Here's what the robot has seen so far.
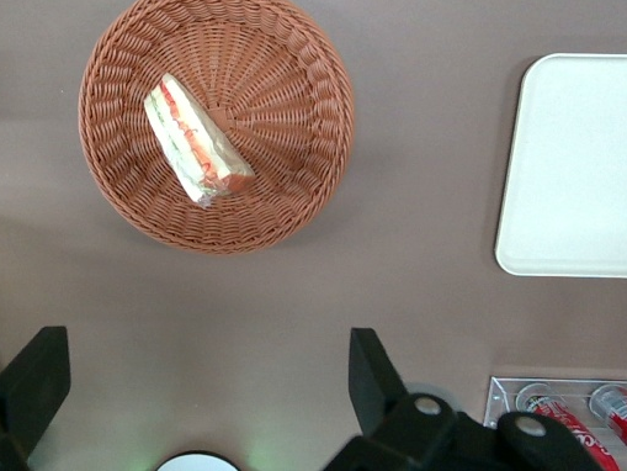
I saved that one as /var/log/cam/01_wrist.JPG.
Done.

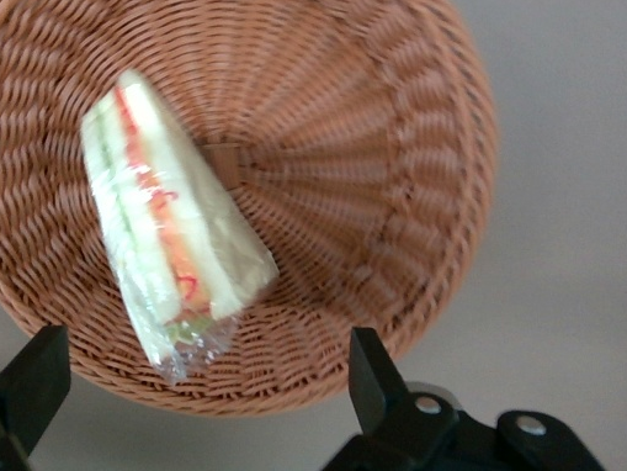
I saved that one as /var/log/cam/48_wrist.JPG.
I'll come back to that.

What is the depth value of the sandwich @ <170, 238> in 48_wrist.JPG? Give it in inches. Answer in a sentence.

It's about 8.1 inches away.

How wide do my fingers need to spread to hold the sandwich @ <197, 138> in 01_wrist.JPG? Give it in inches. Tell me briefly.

Just about 2.4 inches.

